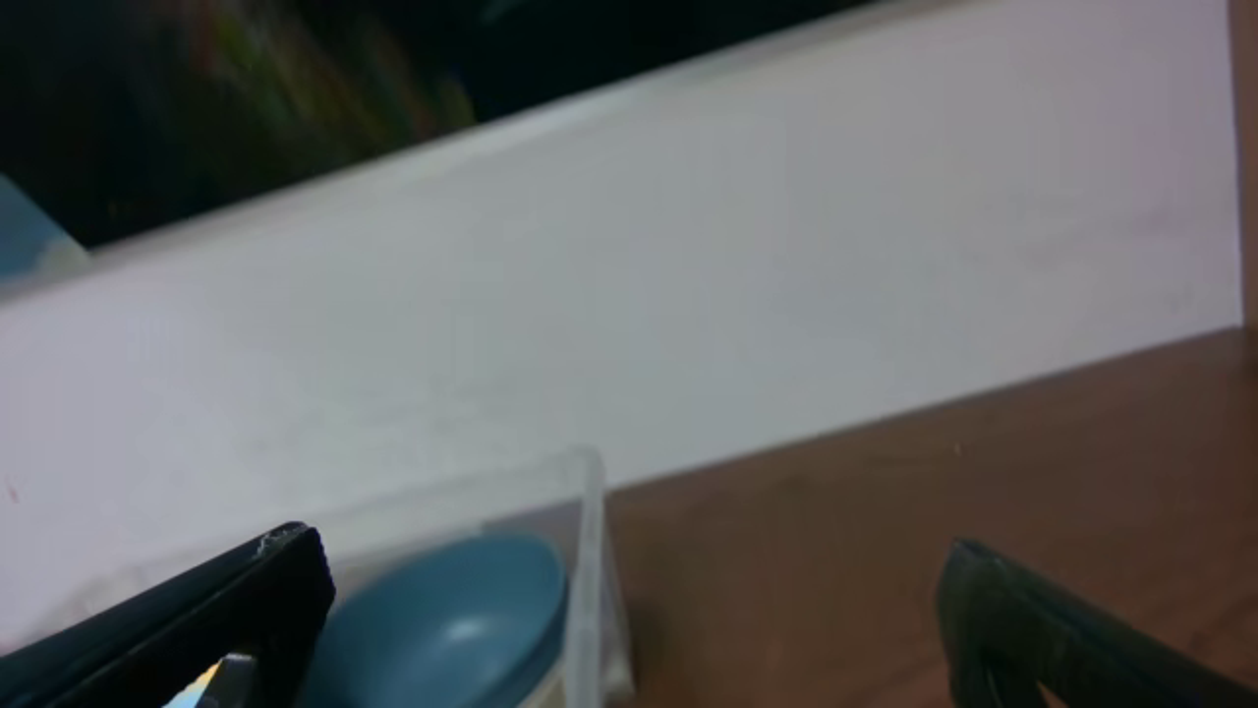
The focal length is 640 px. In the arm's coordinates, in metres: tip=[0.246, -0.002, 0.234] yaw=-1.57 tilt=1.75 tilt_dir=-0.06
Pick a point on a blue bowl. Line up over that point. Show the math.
Blue bowl: pixel (443, 640)
Where the gripper would land: below the image
Offset right in the image ≈ -0.186 m
Offset up in the image ≈ 0.269 m
Image right, in the arm's axes = (cos(yaw), sin(yaw)) = (cos(-1.57), sin(-1.57)) = (0.001, -1.000)
Image up, in the arm's axes = (-sin(yaw), cos(yaw)) = (1.000, 0.001)
Move = offset right · image right + offset up · image up = -0.186 · (0.001, -1.000) + 0.269 · (1.000, 0.001) = (0.269, 0.186) m
Target = tip + move = (0.246, -0.002) + (0.269, 0.186) = (0.515, 0.184) m
Distance to move = √(0.269² + 0.186²) = 0.327 m
Lined up to begin with (within 0.02 m)? 0.327 ≥ 0.02, so no
